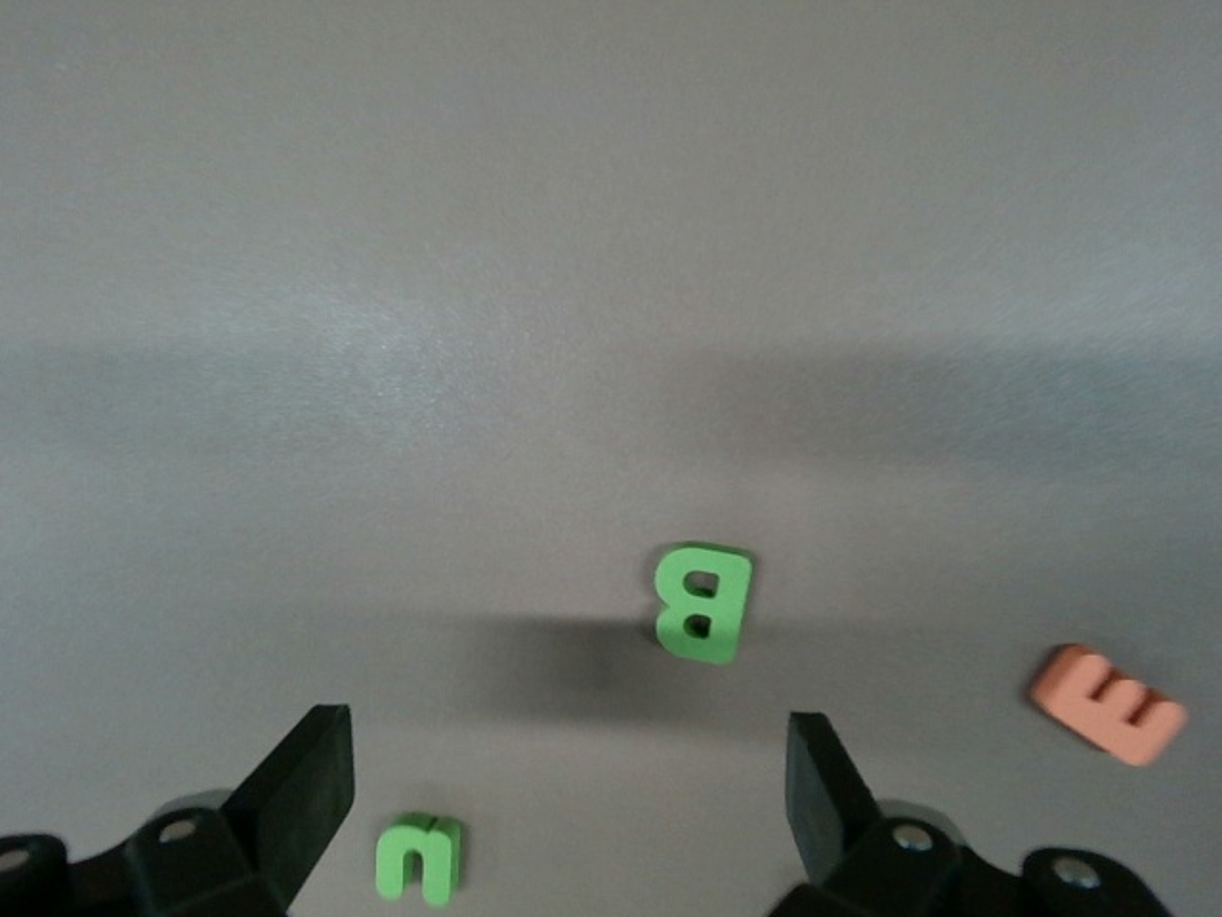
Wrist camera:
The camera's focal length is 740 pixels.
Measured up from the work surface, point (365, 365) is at 0.0 cm.
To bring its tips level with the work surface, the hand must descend 5.1 cm.
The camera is 20.5 cm above the work surface.
